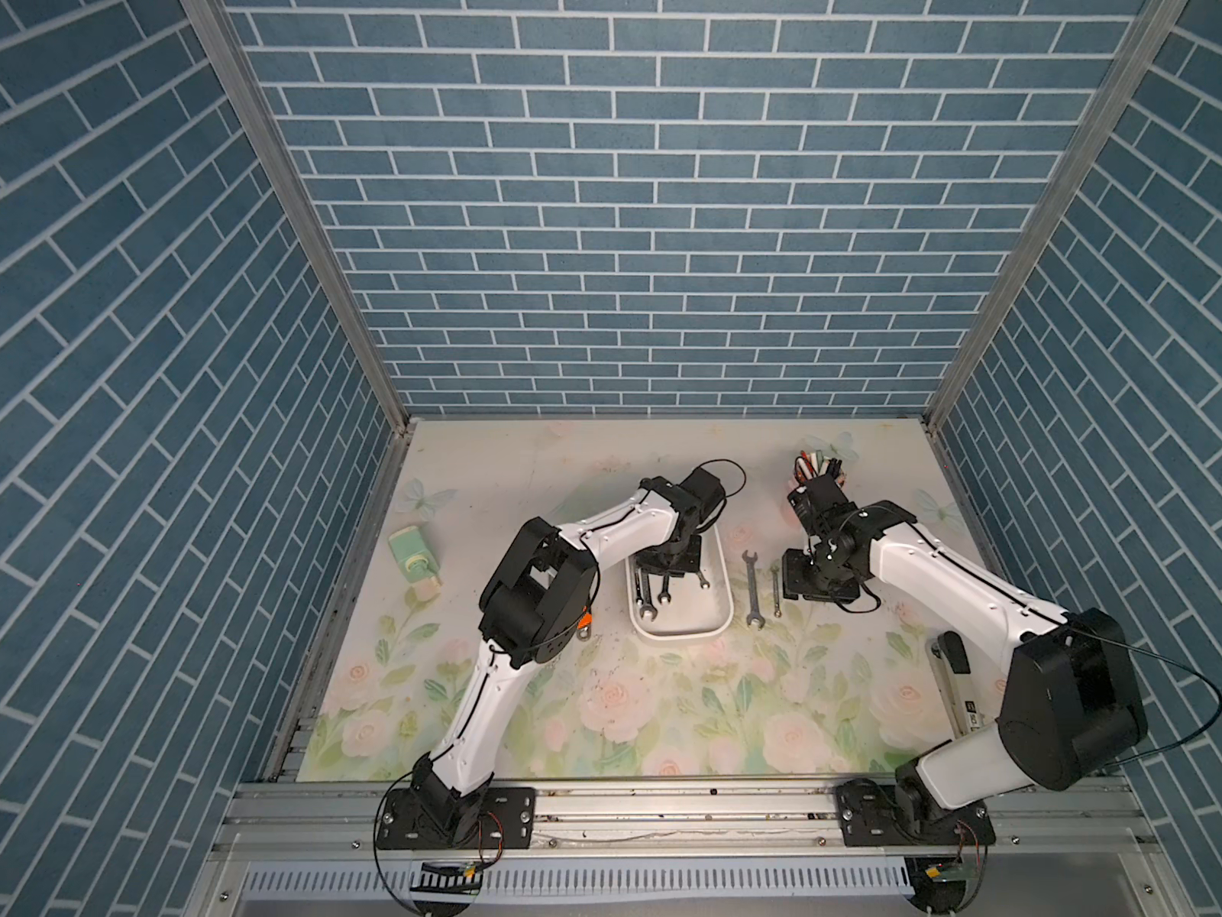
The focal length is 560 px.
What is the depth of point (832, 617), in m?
0.943
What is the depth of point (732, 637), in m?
0.921
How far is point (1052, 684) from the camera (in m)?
0.433
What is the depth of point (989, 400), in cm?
109.2
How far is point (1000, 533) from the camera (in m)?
1.055
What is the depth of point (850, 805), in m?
0.737
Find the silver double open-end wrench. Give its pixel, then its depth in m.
(754, 617), 0.936 m
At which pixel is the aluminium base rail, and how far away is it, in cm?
(682, 821), 76.1 cm
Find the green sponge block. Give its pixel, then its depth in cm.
(413, 555), 93.0 cm
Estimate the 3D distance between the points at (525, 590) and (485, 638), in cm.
6.9
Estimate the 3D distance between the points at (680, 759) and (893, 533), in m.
0.457
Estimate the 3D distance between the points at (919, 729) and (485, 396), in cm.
101.0
